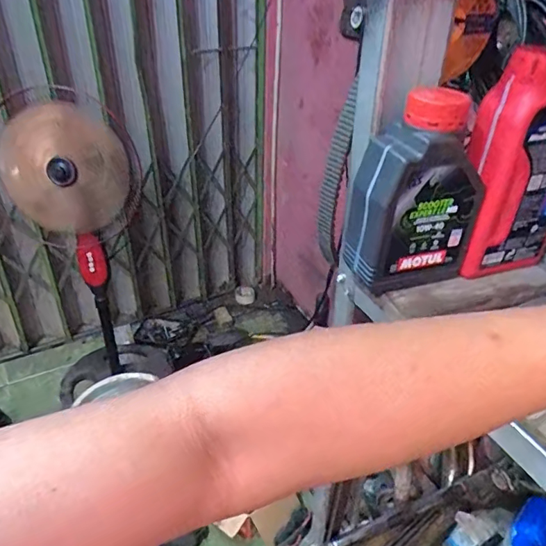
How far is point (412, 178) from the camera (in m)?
0.45
